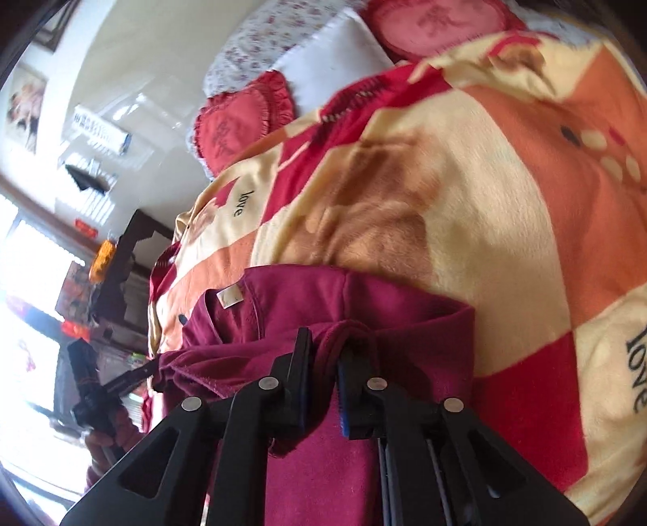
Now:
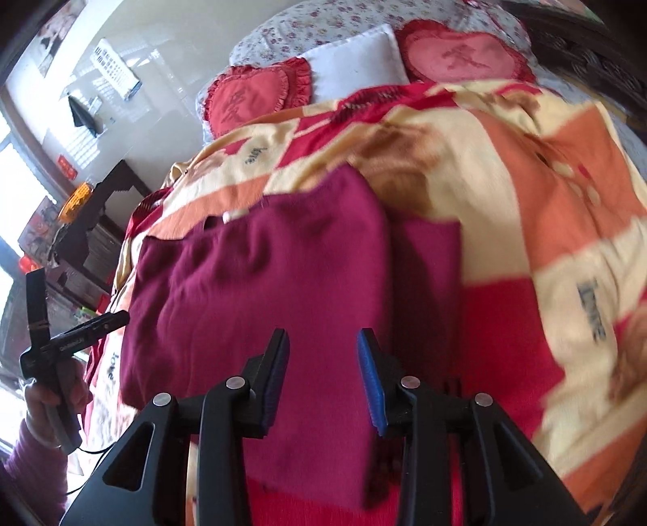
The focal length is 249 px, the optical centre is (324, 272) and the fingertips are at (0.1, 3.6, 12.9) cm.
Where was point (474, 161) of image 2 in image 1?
[485, 173]
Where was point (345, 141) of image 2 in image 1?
[323, 178]
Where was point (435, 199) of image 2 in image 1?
[439, 252]
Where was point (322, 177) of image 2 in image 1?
[301, 239]
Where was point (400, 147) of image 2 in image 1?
[386, 175]
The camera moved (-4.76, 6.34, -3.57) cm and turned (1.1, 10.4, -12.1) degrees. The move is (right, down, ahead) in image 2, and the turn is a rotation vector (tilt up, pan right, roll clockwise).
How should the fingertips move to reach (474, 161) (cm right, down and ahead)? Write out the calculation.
Match in image 1: (485, 173)
Lens distortion: too large to triangulate
Depth ~ 19.2 cm
Right of the camera ~ 14.5 cm
Down from the camera ~ -10.7 cm
From the fingertips = (right, down, depth) - fingertips = (14.5, -10.7, 19.2) - (0.1, 3.6, 12.9) = (14.4, -14.3, 6.3) cm
Between the fingers? no
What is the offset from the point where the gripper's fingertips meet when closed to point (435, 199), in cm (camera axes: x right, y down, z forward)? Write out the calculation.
Match in image 1: (439, 252)
Lens distortion: too large to triangulate
Depth ~ 18.2 cm
Right of the camera ~ 9.0 cm
Down from the camera ~ -5.9 cm
From the fingertips = (right, down, depth) - fingertips = (9.0, -5.9, 18.2) - (0.1, 3.6, 12.9) = (8.9, -9.5, 5.3) cm
Between the fingers? no
